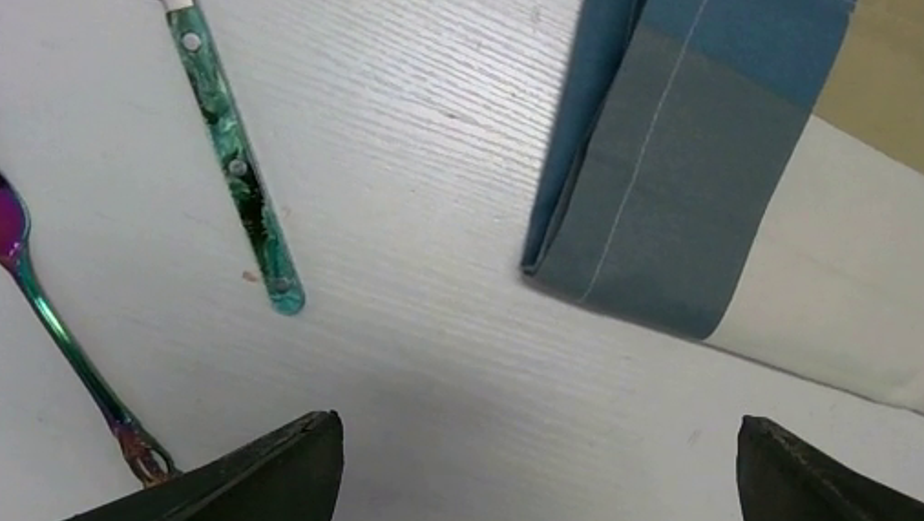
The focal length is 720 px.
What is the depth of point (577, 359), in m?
0.313
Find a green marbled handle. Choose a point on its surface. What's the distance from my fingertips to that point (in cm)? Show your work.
Where the fingertips would meet: at (535, 431), depth ≈ 14.9 cm
Green marbled handle: at (187, 24), depth ≈ 26.1 cm
Forward = object depth - fingertip depth = 26.1 - 14.9 = 11.2 cm
Right of the fingertips ≈ -13.2 cm
Down from the fingertips ≈ -13.7 cm
Distance = √(forward² + right² + down²) = √(11.2² + (-13.2)² + (-13.7)²) = 22.1 cm
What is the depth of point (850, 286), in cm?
32.7
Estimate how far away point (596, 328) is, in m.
0.312
